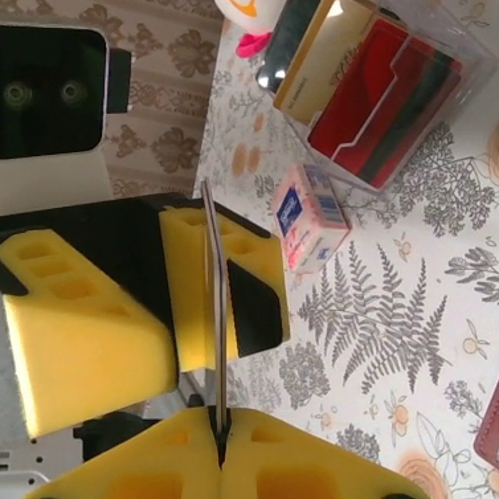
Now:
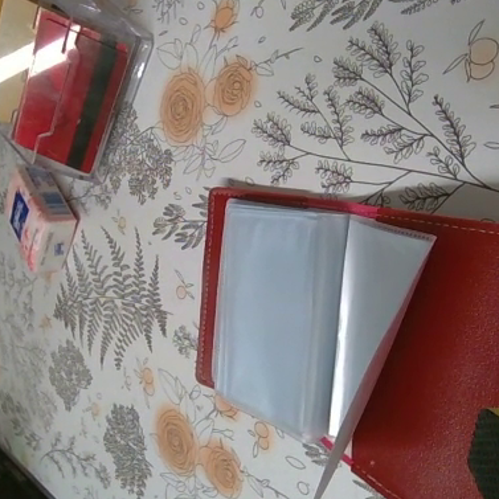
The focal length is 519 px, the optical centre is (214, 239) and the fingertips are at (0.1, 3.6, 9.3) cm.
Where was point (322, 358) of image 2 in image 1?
out of view
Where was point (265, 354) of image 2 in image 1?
out of view
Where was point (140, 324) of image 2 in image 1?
[405, 360]
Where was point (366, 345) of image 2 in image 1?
out of view
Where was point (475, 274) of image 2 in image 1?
out of view
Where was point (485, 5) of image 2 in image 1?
out of view
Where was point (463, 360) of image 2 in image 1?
out of view
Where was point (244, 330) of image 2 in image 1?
out of view
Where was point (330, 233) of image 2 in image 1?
out of view
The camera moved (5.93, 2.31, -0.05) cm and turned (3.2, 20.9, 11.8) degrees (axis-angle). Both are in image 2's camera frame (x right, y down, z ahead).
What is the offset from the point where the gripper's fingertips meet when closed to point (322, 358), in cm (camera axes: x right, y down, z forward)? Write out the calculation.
In image 1: out of view, so can't triangulate
Depth by eye ~ 21.0 cm
Right of the camera = (x - centre x) * depth / focal length = (322 - 214) * 21.0 / 519 = 4.4 cm
Down from the camera = (y - centre y) * depth / focal length = (358 - 239) * 21.0 / 519 = 4.8 cm
From the fingertips = (right, down, depth) - fingertips = (4.4, 4.8, 21.0) - (0.1, 3.6, 9.3) = (4.3, 1.2, 11.7) cm
Between the fingers? no
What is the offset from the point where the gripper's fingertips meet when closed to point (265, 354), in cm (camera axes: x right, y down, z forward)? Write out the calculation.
In image 1: out of view, so can't triangulate
Depth by eye ~ 22.9 cm
Right of the camera = (x - centre x) * depth / focal length = (265 - 214) * 22.9 / 519 = 2.3 cm
Down from the camera = (y - centre y) * depth / focal length = (354 - 239) * 22.9 / 519 = 5.1 cm
From the fingertips = (right, down, depth) - fingertips = (2.3, 5.1, 22.9) - (0.1, 3.6, 9.3) = (2.2, 1.5, 13.6) cm
Between the fingers? no
